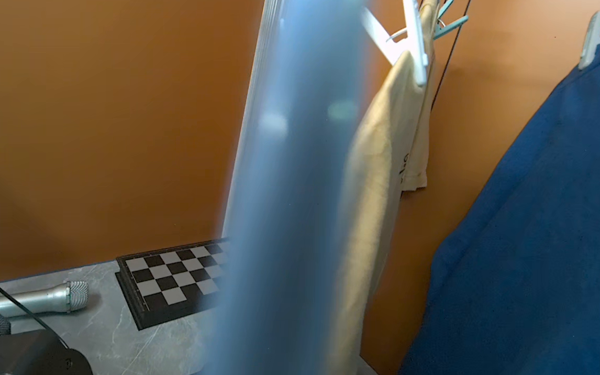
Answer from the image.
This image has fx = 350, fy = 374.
Please report the distance between the lens and the point at column 156, row 160. Give it in cm. Roughly is fine.

75

Estimate depth: the point at column 115, row 35. Give it in cm. Roughly is fine.

60

Find the distance between the point at column 19, row 54 and the camera. Give it in cm. Roughly is fine.

51

Along the viewing direction, how far away is the point at column 508, row 118? Give it in cm. Roughly is fine.

52

